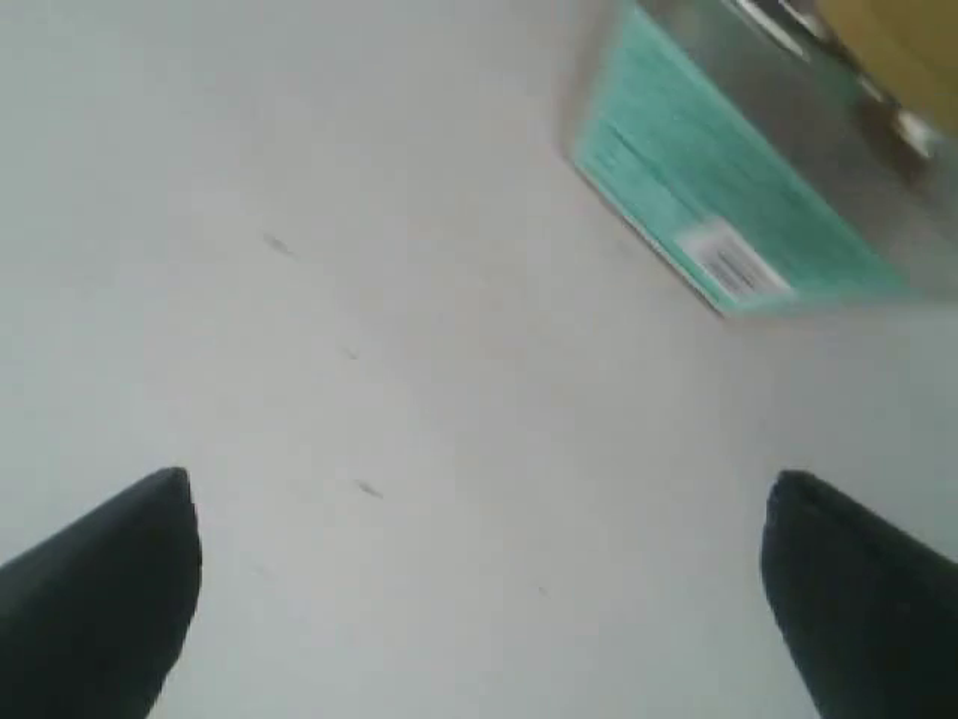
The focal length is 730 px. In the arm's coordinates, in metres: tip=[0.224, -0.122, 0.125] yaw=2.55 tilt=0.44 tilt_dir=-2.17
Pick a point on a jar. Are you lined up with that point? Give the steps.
Jar: at (719, 210)
Going straight down, the gripper lands at: (479, 454)
Offset right in the image ~ 0.054 m
Offset up in the image ~ 0.061 m
Image right, in the arm's axes = (cos(yaw), sin(yaw)) = (cos(2.55), sin(2.55)) = (-0.830, 0.558)
Image up, in the arm's axes = (-sin(yaw), cos(yaw)) = (-0.558, -0.830)
Move = offset right * image right + offset up * image up = 0.054 * (-0.830, 0.558) + 0.061 * (-0.558, -0.830) = (-0.079, -0.020) m
Target = tip + move = (0.224, -0.122) + (-0.079, -0.020) = (0.145, -0.142) m
Length of the move = sqrt((-0.079)**2 + (-0.020)**2) = 0.081 m
Lined up (within 0.02 m)? 0.081 >= 0.02, so no
